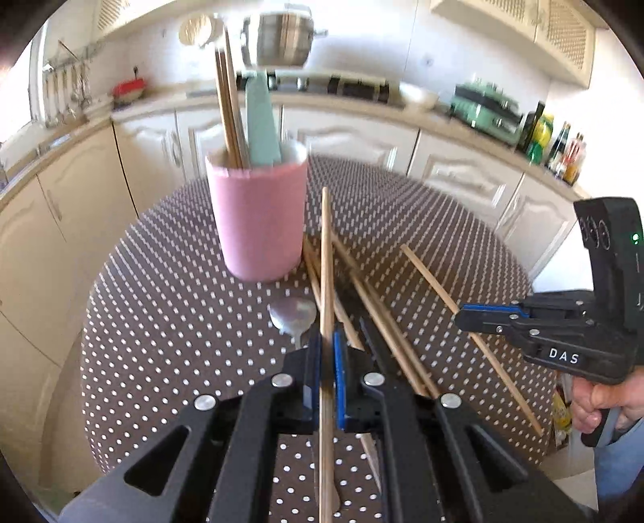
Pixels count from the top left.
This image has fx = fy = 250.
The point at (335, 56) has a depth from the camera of 85cm.
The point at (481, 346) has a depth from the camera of 19cm.
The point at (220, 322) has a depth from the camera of 19cm.
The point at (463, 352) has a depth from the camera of 19cm.
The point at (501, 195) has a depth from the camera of 67cm.
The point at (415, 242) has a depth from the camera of 29cm.
